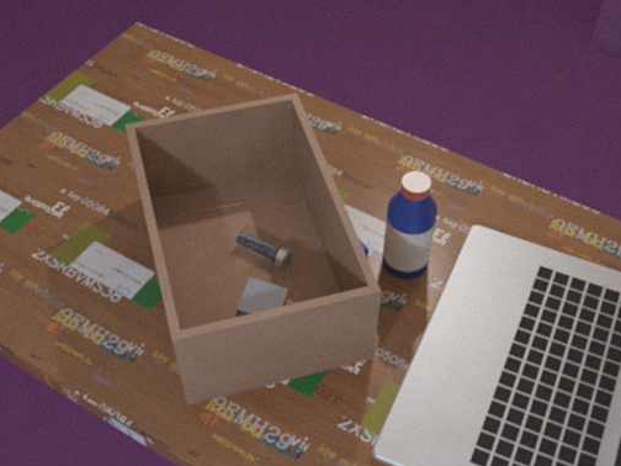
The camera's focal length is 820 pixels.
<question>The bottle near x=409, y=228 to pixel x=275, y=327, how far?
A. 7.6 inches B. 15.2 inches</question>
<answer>A. 7.6 inches</answer>
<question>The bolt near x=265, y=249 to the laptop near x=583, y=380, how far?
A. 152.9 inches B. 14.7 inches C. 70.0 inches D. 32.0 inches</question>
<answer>B. 14.7 inches</answer>
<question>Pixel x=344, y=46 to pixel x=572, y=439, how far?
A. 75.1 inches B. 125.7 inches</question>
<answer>A. 75.1 inches</answer>
